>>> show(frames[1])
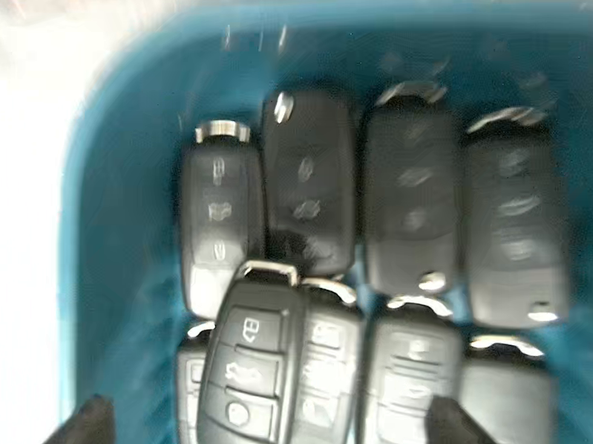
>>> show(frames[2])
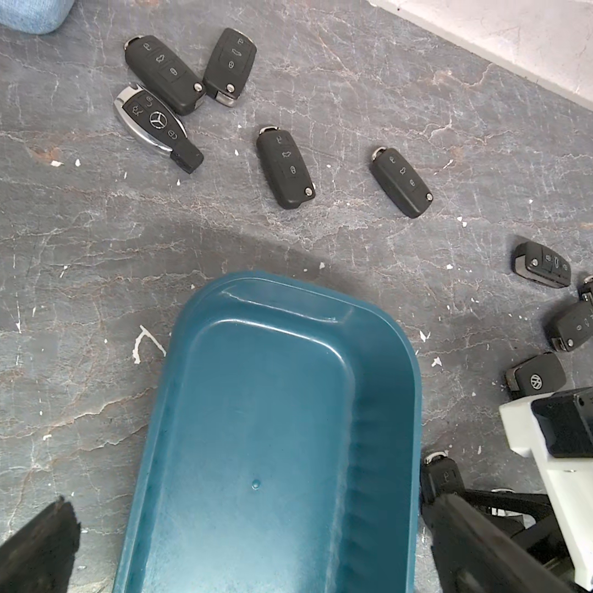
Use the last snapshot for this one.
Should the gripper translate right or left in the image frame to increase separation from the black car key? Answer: right
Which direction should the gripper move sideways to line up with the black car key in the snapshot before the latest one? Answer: right
